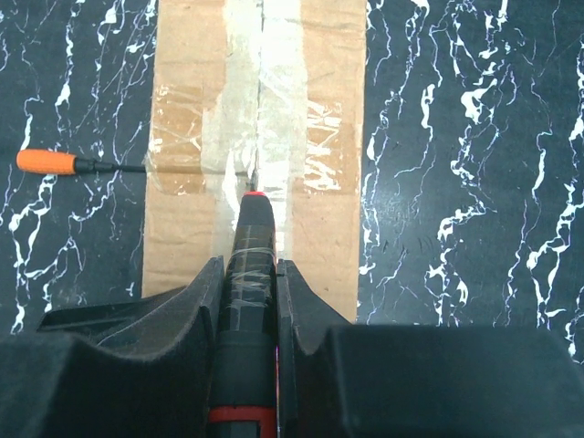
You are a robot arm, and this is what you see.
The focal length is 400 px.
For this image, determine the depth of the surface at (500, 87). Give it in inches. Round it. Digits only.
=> 19
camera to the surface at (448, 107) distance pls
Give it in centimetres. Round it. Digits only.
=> 47
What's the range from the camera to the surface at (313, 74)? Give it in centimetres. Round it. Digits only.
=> 25
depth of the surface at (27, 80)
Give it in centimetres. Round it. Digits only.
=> 46
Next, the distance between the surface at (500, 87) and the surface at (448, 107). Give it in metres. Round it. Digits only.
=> 0.07
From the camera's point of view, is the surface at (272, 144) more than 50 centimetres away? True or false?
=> False
